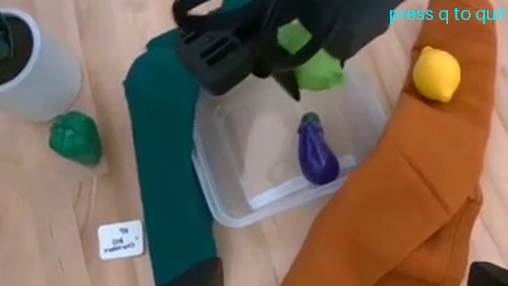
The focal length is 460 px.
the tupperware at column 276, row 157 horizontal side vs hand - left
